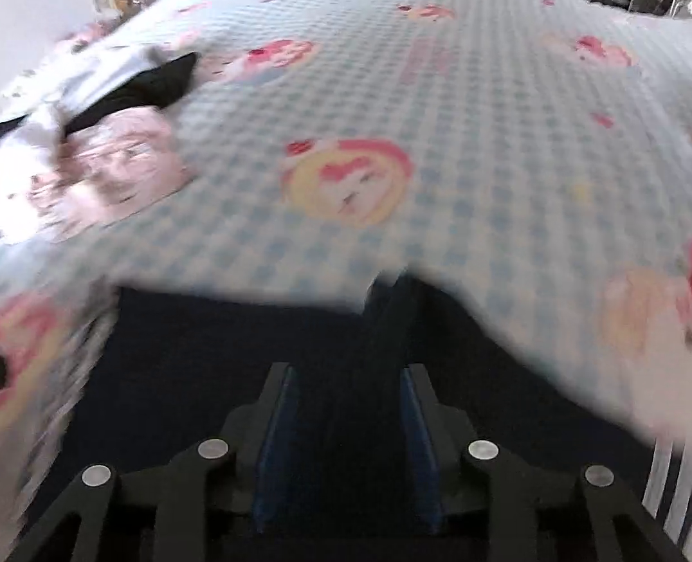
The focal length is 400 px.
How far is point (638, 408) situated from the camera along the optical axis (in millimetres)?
169

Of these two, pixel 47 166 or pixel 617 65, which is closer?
pixel 47 166

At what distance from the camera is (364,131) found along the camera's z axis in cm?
36.4

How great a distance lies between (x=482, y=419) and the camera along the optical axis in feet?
0.562

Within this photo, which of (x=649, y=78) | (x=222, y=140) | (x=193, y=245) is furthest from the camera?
(x=649, y=78)

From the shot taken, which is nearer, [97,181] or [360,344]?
[360,344]

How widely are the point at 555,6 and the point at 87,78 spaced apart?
966mm

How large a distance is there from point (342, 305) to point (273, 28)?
667 mm

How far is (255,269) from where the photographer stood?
25.6cm

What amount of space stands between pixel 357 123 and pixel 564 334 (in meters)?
0.282

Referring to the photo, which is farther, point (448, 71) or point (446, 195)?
point (448, 71)

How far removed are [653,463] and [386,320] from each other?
6.86 inches

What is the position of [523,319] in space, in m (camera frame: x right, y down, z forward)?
(0.104, 0.023, 0.215)

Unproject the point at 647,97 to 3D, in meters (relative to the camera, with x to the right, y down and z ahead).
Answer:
(0.440, -0.264, 0.404)

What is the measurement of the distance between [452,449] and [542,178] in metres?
0.291

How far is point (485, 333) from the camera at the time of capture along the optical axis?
20.5cm

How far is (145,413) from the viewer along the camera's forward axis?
18.8cm

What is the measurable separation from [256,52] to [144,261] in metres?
0.470

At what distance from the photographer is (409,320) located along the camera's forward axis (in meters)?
0.210

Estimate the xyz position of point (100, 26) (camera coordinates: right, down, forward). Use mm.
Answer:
(-1408, -1449, 1585)

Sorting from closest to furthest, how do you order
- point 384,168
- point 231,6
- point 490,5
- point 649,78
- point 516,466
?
point 516,466, point 384,168, point 649,78, point 490,5, point 231,6

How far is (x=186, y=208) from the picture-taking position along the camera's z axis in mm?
311

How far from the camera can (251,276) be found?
25.2cm
